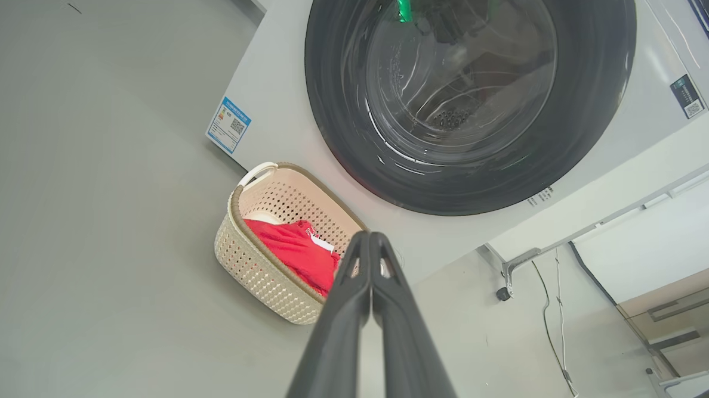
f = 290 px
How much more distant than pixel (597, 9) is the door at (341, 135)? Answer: 176 mm
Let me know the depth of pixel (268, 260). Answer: 425 mm
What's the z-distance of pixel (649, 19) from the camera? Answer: 348 mm
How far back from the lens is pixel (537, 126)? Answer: 455 mm
